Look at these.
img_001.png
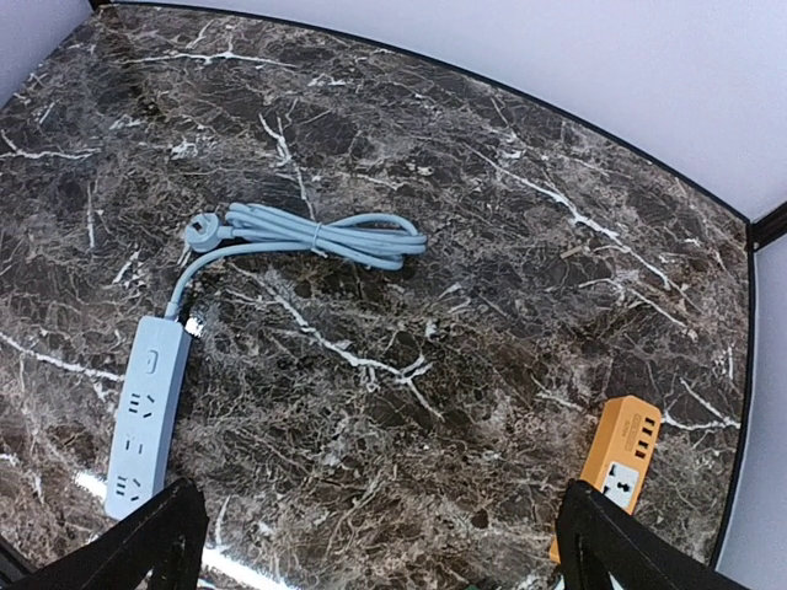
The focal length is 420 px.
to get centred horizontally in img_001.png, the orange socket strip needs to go left.
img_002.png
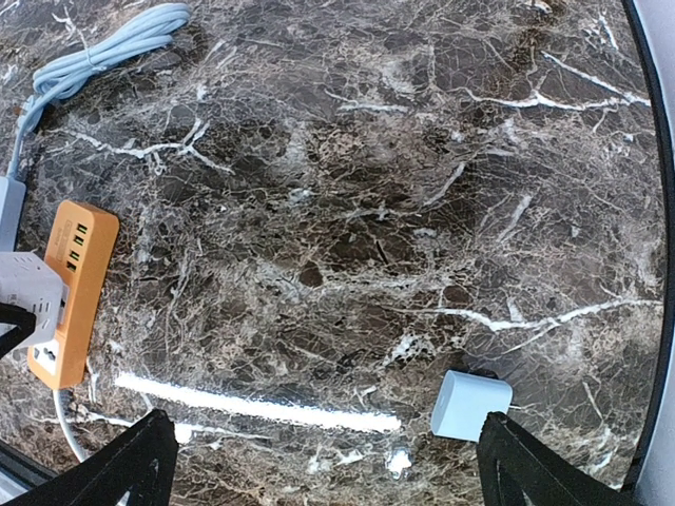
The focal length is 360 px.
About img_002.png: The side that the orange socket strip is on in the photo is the left.
